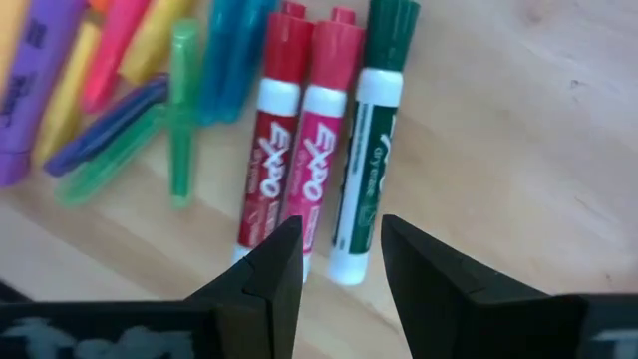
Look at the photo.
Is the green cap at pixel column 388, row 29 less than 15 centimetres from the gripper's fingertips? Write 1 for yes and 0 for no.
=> 1
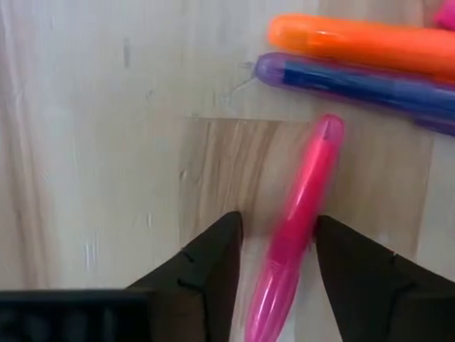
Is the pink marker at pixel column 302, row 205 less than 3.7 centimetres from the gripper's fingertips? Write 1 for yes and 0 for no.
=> 1
